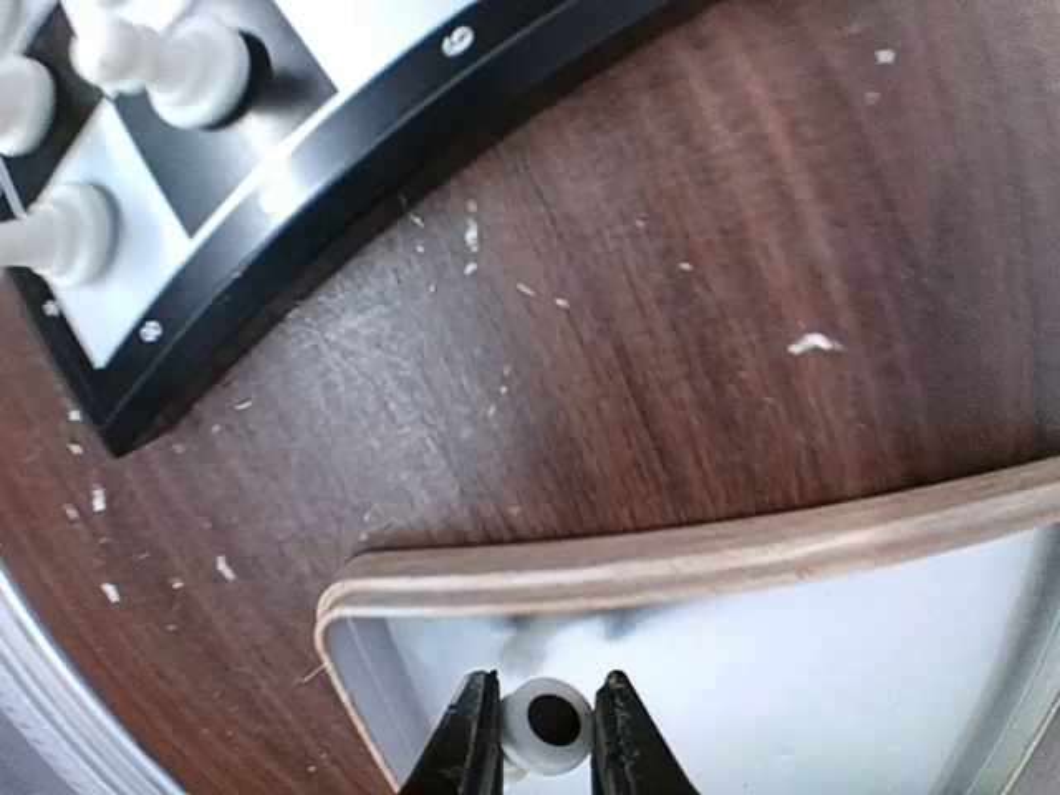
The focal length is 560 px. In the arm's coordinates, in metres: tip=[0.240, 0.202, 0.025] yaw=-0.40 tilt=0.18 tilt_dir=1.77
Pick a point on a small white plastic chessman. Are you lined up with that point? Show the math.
Small white plastic chessman: at (549, 721)
Where the gripper would land: (547, 694)
Gap right in the image ≈ 0.002 m
Gap up in the image ≈ 0.004 m
Image right, in the arm's axes = (cos(yaw), sin(yaw)) = (cos(-0.40), sin(-0.40)) = (0.921, -0.389)
Image up, in the arm's axes = (-sin(yaw), cos(yaw)) = (0.389, 0.921)
Move = gap right × image right + gap up × image up = 0.002 × (0.921, -0.389) + 0.004 × (0.389, 0.921) = (0.003, 0.003) m
Goal = tip + move = (0.240, 0.202) + (0.003, 0.003) = (0.243, 0.205) m
Distance to move = √(0.003² + 0.003²) = 0.004 m
Lined up (within 0.02 m)? 0.004 < 0.02, so yes
